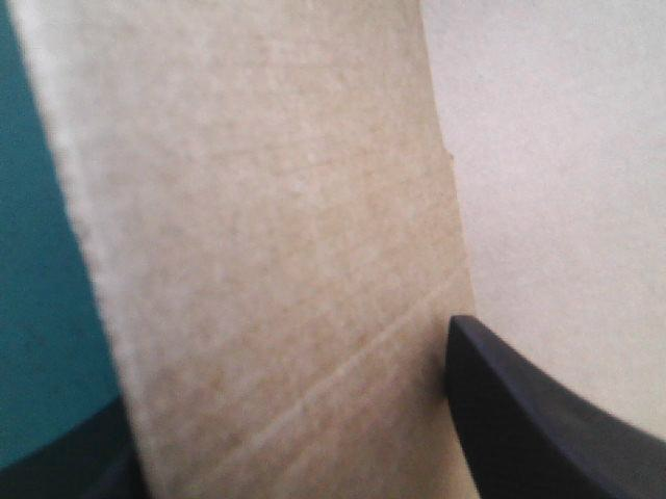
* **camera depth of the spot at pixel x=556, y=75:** 16 cm
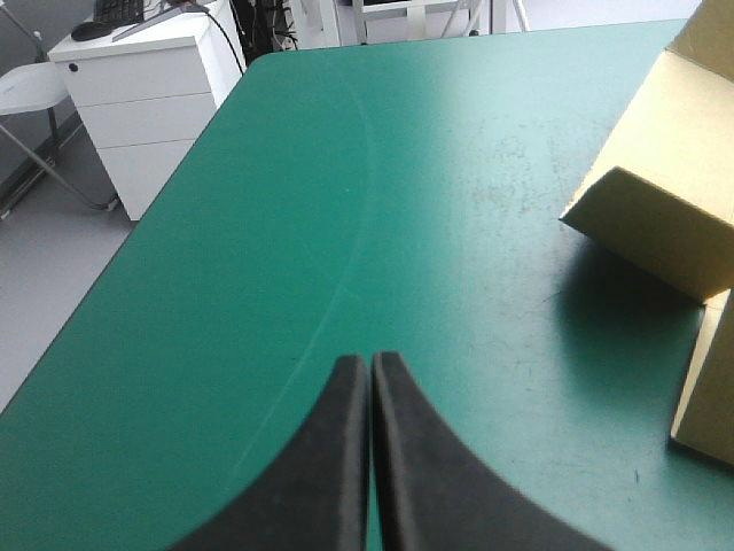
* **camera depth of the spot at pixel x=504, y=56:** 66 cm
